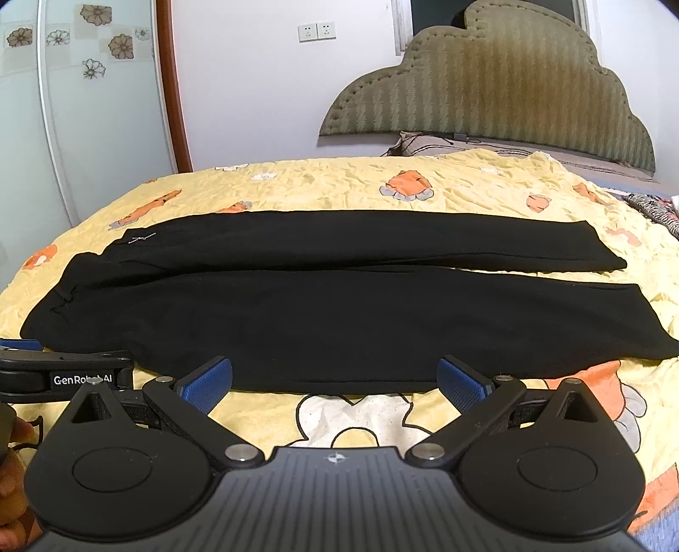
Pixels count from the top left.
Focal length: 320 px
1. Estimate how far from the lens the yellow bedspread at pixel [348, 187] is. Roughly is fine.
Depth: 60 cm.
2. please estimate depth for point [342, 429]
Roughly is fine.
Around 19 cm.
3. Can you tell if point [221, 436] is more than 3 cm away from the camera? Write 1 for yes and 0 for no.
1
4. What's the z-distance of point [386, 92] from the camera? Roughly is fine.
That's 131 cm.
